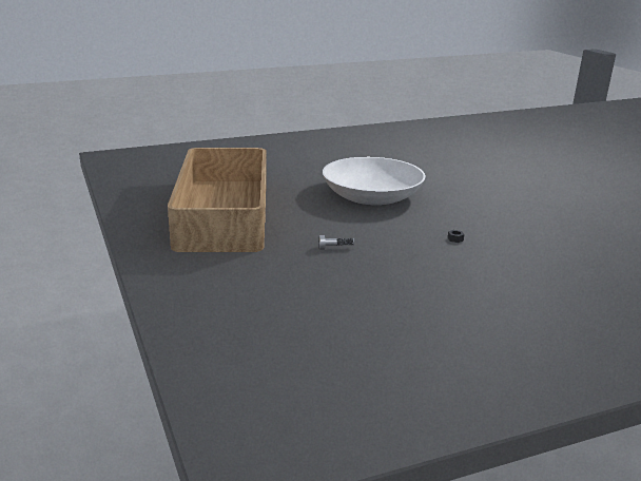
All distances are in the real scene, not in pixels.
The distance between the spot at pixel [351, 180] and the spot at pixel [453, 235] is 9.6 inches.
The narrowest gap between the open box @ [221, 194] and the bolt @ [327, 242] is 2.9 inches.
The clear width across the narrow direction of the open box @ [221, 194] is 4.5 inches.
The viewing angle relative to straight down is 65 deg.
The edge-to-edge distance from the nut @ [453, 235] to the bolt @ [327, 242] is 5.4 inches.
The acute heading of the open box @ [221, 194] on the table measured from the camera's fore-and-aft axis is 4 deg.
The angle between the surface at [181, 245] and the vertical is 0 deg.
